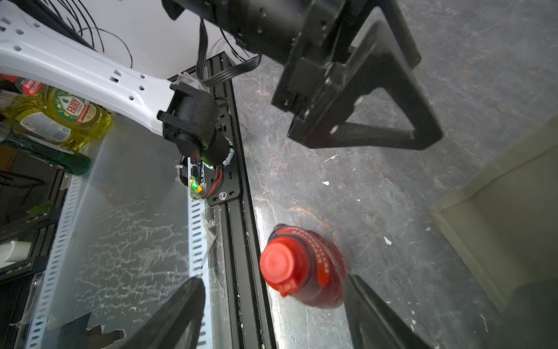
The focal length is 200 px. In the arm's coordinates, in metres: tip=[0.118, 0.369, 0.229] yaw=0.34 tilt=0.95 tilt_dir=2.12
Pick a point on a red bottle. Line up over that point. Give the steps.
Red bottle: at (304, 273)
Where the gripper would land: (280, 284)
Gap right in the image ≈ 0.011 m
Gap up in the image ≈ 0.005 m
Image right, in the arm's axes = (cos(yaw), sin(yaw)) = (cos(0.34), sin(0.34)) = (0.943, 0.333)
Image up, in the arm's axes = (-sin(yaw), cos(yaw)) = (-0.333, 0.943)
Move = gap right × image right + gap up × image up = 0.011 × (0.943, 0.333) + 0.005 × (-0.333, 0.943) = (0.009, 0.008) m
Goal = tip + move = (0.118, 0.369) + (0.009, 0.008) = (0.127, 0.377) m
Distance to move = √(0.009² + 0.008²) = 0.012 m
Lined up already (within 0.02 m)? 0.012 < 0.02, so yes
